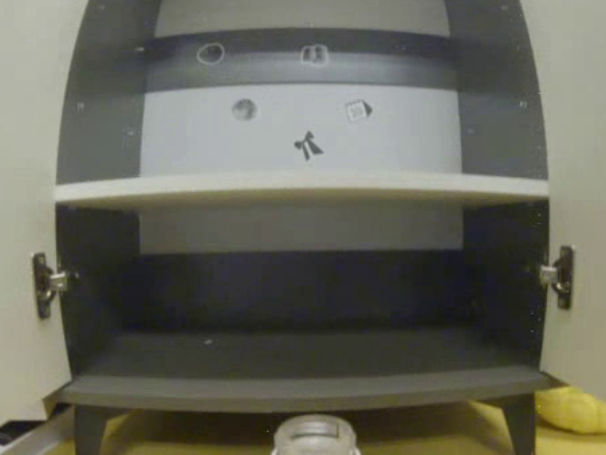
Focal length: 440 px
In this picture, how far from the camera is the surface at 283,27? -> 66.1 cm
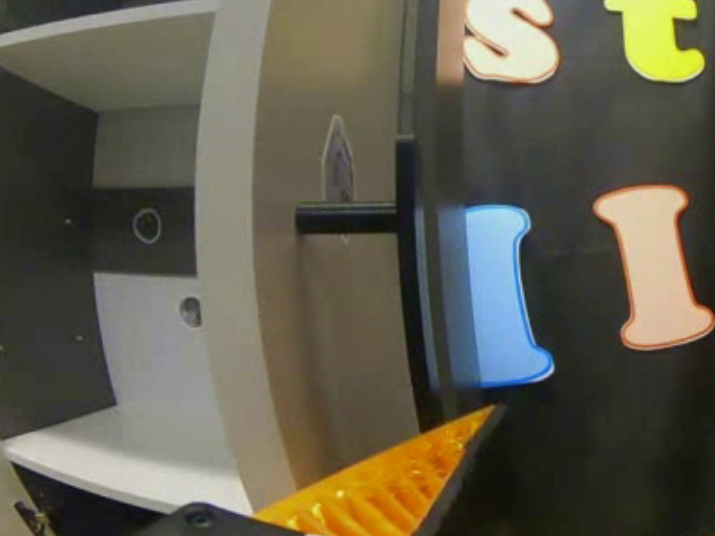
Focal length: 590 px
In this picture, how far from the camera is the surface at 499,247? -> 82.9 cm
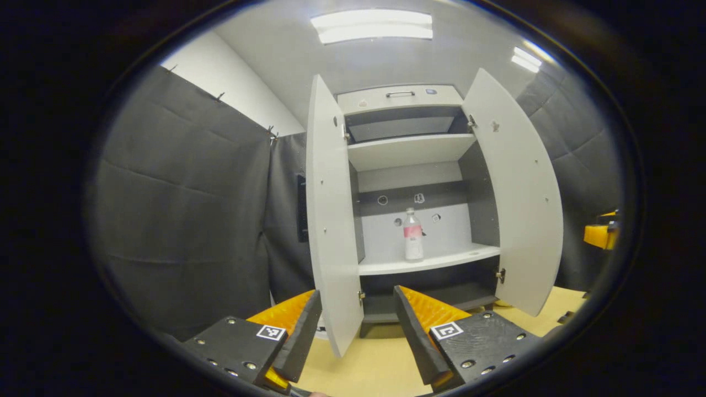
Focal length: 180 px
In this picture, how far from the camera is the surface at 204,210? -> 66.7 cm
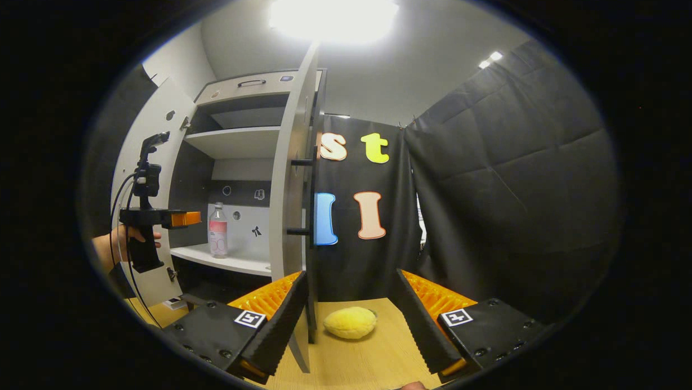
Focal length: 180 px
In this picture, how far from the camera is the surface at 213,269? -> 59.3 cm
